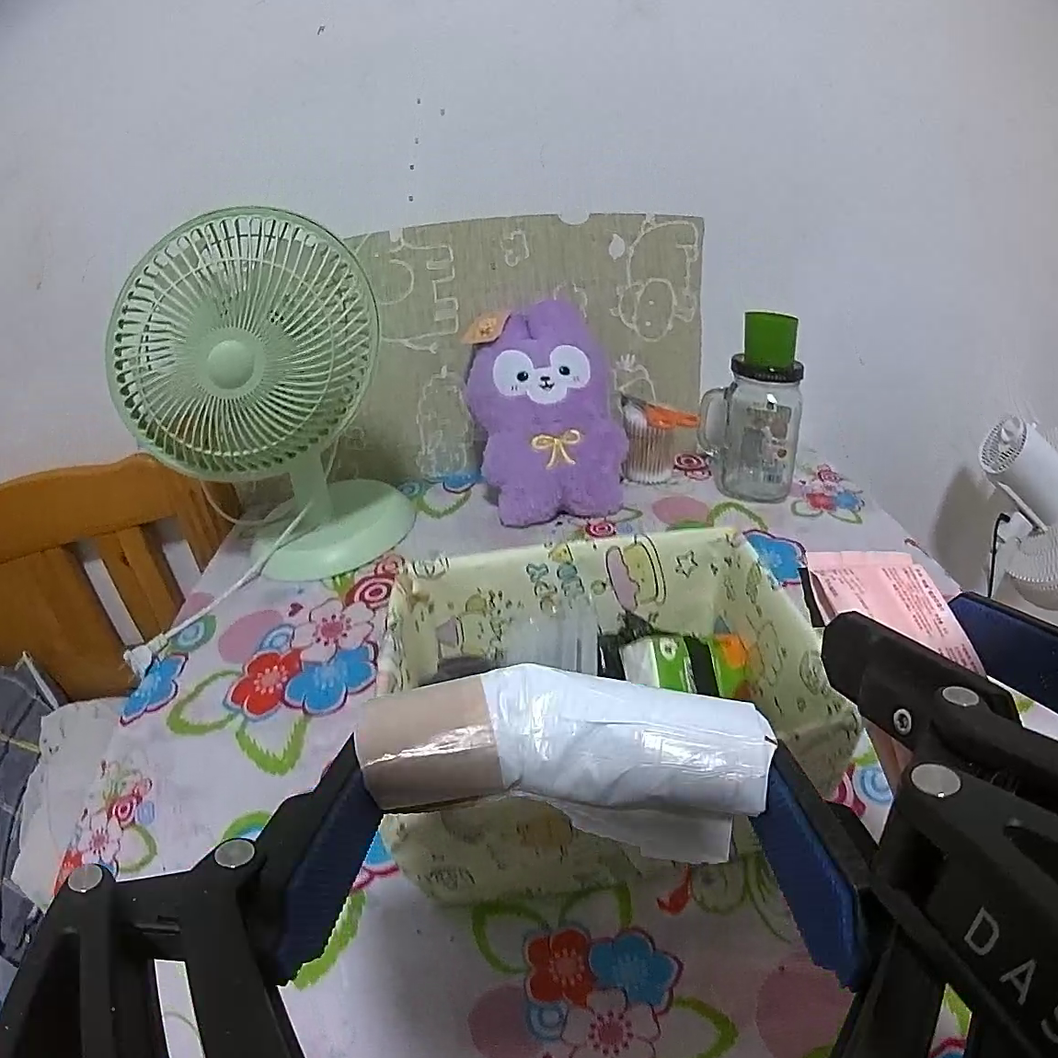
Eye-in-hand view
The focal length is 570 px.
Q1. To place a cup beside the purple plush bunny on the side away from the green desk fan, should it go left or right of the purple plush bunny in the image?
A1. Right

Q2. If a crop box centered on the green desk fan were slid until it was centered on the purple plush bunny, would it slide left or right?
A2. Right

Q3. Which way should I slide the picture under the crop box to centre the green lid, left or right?
A3. Left

Q4. To stretch a string straight from the camera to one object, which needs the longer string, the green desk fan or the green lid?
A4. The green lid

